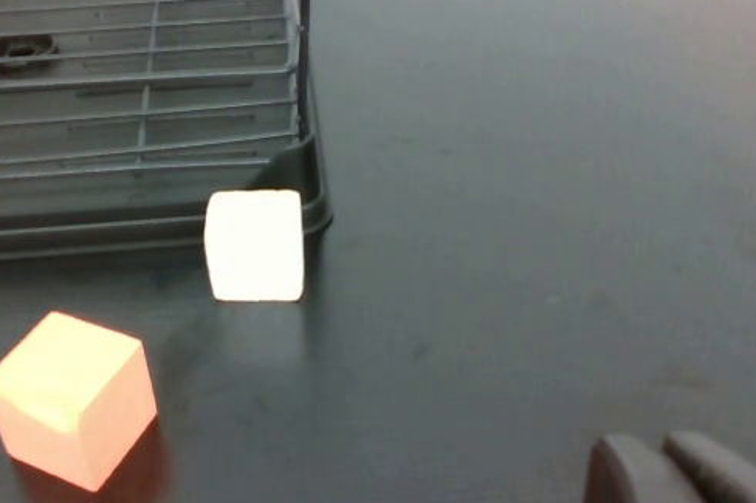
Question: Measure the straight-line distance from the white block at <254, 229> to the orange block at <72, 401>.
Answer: 4.2 in

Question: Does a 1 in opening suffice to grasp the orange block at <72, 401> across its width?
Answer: no

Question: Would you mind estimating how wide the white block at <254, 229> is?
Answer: 1.5 in

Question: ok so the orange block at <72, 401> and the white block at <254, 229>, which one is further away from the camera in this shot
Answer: the white block

